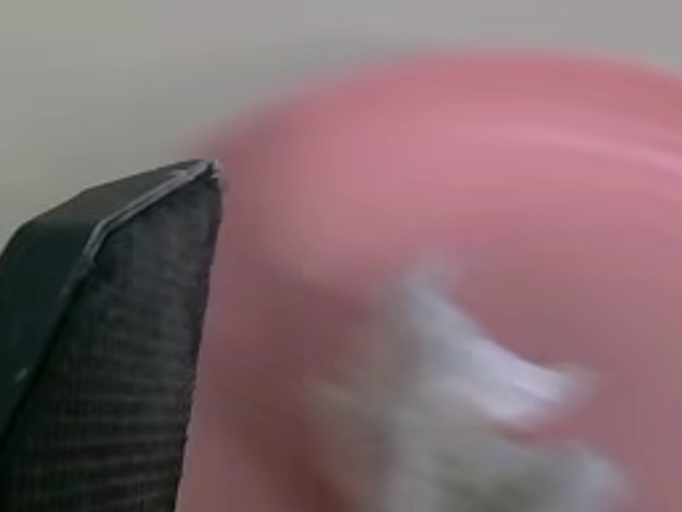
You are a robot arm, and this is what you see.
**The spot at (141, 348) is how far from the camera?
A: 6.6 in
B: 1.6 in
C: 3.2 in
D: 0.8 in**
C

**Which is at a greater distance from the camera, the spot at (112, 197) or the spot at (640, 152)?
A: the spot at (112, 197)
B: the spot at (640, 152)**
B

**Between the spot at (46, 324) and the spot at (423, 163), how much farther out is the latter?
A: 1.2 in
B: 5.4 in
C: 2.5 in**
B

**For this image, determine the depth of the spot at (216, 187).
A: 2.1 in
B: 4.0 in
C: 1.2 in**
B

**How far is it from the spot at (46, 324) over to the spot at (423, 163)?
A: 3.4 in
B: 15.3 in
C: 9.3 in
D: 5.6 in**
D

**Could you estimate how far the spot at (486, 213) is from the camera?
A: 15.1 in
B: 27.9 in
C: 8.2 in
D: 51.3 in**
C

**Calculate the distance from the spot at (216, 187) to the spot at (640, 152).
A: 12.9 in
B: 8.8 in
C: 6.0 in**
C

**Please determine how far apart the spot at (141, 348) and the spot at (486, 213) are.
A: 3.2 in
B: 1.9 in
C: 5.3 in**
C

